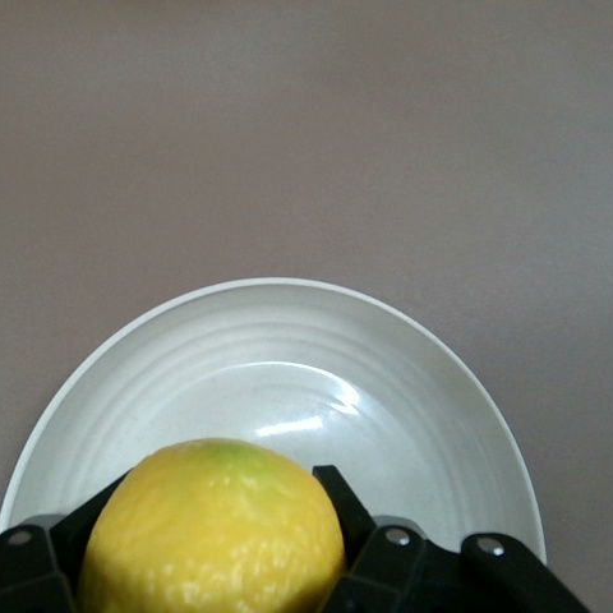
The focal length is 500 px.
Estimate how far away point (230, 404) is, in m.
0.20
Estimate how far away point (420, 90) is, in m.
0.28
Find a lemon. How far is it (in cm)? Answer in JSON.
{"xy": [222, 526], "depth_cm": 9.7}
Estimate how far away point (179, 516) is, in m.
0.10
